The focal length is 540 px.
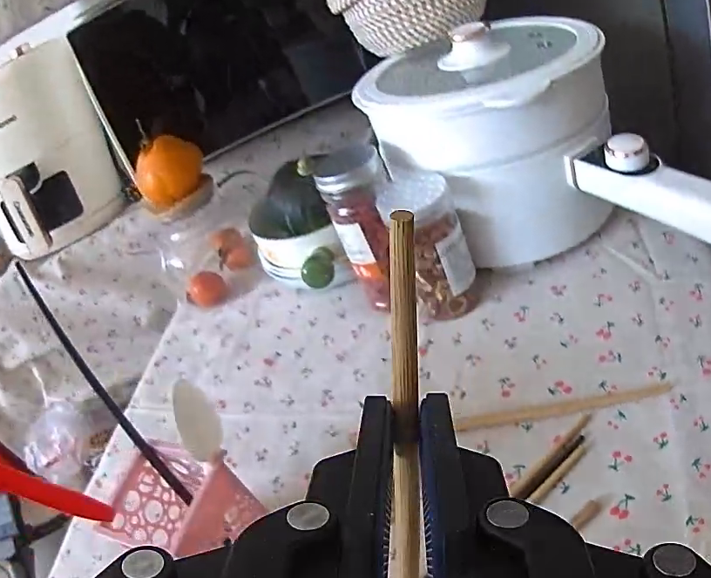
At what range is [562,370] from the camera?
14.70 inches

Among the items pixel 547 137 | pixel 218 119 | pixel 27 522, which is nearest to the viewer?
pixel 547 137

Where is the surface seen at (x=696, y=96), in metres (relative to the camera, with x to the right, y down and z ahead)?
(0.376, -0.215, 0.483)

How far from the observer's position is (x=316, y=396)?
0.45 m

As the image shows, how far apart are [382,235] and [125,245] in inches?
18.25

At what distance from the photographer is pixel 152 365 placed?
1.865 feet

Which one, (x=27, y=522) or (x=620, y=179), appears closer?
(x=620, y=179)

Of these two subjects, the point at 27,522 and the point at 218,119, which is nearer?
the point at 218,119

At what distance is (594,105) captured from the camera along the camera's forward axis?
395mm

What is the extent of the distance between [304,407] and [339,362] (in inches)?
2.09

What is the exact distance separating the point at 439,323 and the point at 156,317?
19.47 inches

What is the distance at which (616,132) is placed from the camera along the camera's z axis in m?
0.66

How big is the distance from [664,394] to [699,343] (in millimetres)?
55

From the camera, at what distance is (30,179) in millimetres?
646

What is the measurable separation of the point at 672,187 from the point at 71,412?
82.6 cm

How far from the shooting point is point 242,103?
2.153 feet

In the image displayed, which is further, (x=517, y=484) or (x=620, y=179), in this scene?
(x=620, y=179)

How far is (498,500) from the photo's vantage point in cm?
8.2

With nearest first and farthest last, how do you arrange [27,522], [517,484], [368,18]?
[517,484]
[368,18]
[27,522]

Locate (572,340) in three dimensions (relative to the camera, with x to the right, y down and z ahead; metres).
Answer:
(0.167, 0.041, 0.392)

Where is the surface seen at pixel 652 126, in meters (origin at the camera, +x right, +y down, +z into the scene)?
(0.372, -0.206, 0.583)

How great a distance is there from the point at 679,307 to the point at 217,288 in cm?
48.0

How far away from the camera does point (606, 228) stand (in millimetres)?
470
